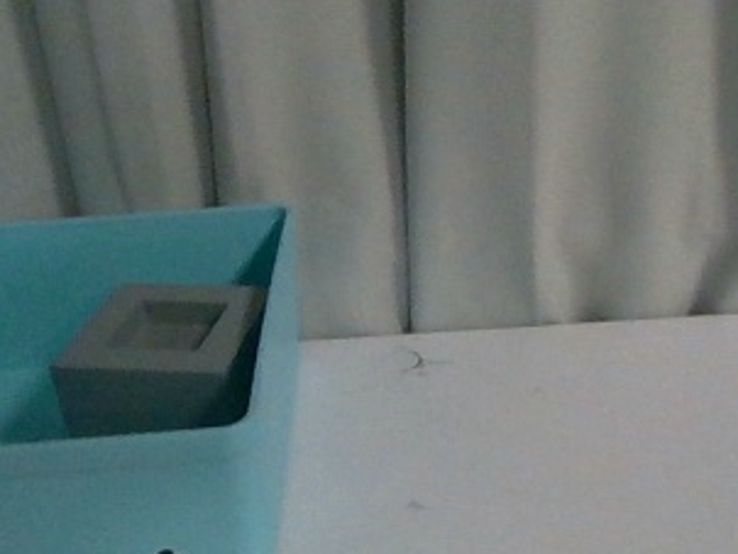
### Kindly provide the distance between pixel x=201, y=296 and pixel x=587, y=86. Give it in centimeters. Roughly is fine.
25 cm.

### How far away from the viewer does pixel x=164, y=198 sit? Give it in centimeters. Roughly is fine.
61 cm.

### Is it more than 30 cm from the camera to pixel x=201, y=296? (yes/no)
Yes.

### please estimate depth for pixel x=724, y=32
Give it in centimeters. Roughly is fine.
56 cm.

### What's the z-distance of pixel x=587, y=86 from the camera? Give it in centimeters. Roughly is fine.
57 cm.

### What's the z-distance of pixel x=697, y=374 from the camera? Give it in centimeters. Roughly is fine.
59 cm.

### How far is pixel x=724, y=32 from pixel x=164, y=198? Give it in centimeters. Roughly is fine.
35 cm.

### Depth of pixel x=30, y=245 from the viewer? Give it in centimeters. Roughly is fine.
62 cm.

